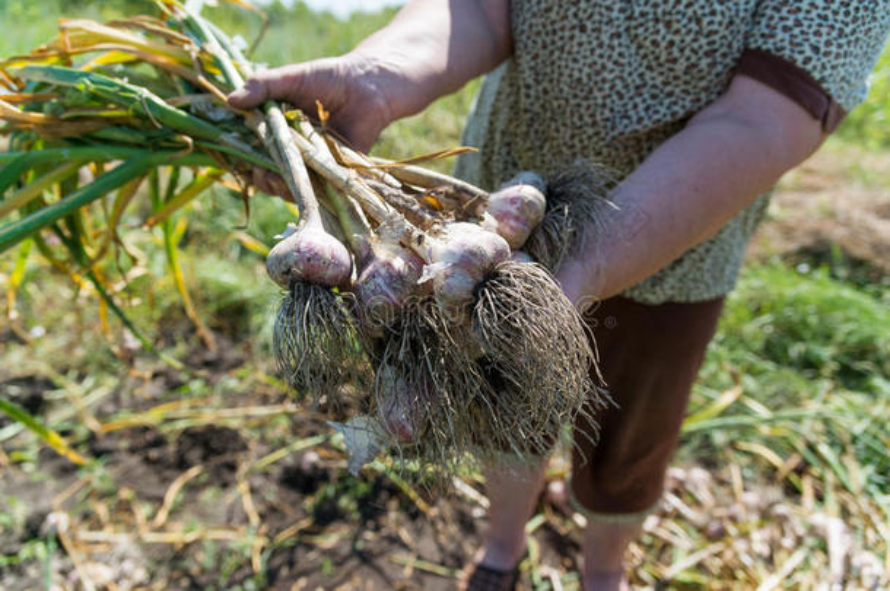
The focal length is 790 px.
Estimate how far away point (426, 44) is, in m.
1.016
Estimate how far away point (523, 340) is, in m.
0.734
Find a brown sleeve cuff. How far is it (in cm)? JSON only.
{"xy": [791, 85], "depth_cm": 85.5}
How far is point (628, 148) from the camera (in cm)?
101.1
